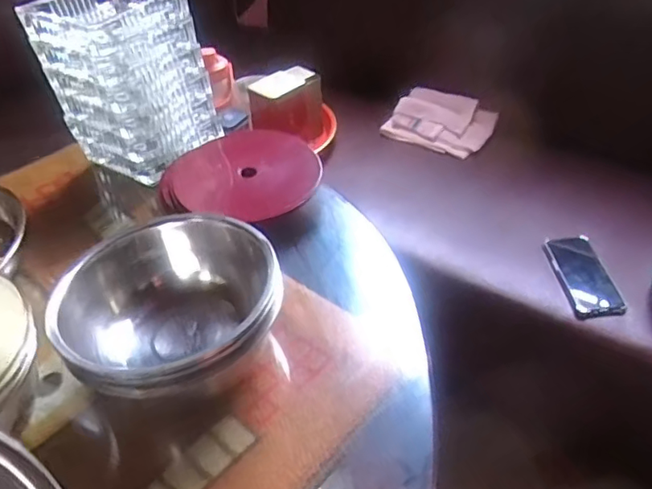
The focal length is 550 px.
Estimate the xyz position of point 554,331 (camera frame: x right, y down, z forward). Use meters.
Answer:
(0.363, 0.139, 0.864)

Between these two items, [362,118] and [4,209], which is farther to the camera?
[362,118]

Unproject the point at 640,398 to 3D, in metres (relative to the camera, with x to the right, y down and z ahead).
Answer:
(0.483, 0.237, 0.828)

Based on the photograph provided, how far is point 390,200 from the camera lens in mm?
1113

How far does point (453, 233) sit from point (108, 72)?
62.4 centimetres

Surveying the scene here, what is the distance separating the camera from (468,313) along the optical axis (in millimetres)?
977

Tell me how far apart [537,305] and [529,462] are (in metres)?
0.33

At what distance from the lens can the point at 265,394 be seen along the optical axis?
20.28 inches

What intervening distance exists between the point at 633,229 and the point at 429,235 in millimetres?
349

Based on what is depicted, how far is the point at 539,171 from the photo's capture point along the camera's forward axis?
1080 mm

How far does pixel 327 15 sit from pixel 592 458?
101.3 cm

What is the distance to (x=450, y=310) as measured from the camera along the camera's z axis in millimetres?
1001

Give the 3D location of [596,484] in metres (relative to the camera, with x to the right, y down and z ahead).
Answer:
(0.506, 0.448, 1.009)

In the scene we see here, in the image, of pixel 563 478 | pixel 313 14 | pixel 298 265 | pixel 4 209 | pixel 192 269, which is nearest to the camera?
pixel 192 269

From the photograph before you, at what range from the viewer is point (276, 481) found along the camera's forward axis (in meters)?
0.45

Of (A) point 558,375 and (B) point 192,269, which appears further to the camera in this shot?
(A) point 558,375

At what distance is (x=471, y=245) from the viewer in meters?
0.98

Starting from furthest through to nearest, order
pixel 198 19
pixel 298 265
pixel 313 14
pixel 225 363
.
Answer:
pixel 198 19, pixel 313 14, pixel 298 265, pixel 225 363

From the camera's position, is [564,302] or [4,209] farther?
[564,302]

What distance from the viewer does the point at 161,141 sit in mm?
762

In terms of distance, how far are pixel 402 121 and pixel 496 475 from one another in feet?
2.47

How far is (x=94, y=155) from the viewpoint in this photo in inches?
31.50

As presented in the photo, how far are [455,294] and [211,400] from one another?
588 mm
